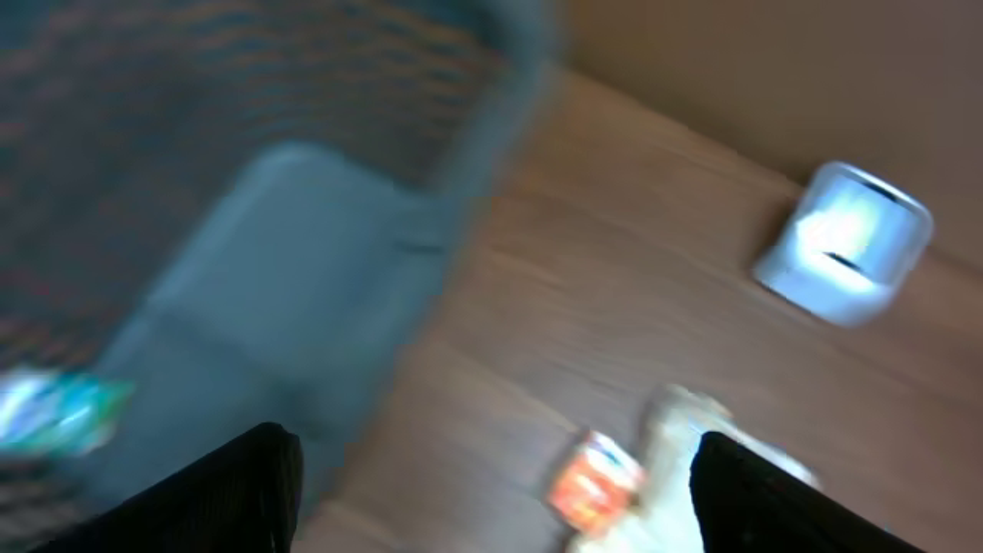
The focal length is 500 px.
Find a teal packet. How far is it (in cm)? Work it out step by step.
Pixel: (59, 407)
Opposite edges: (66, 374), (66, 455)
Apparent span = 455 − 374 = 81 px
Physical span ≈ 6.3 cm
Depth = focal length × physical span / apparent span = 500 × 6.3 / 81 = 38.9 cm
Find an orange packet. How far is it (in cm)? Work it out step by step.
Pixel: (595, 486)
Opposite edges: (570, 525), (622, 450)
Apparent span = √((622 − 570)² + (525 − 450)²) = 91 px
Physical span ≈ 7.7 cm
Depth = focal length × physical span / apparent span = 500 × 7.7 / 91 = 42.3 cm
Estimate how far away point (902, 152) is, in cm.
49.6
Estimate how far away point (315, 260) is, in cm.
47.3
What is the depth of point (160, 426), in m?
0.41
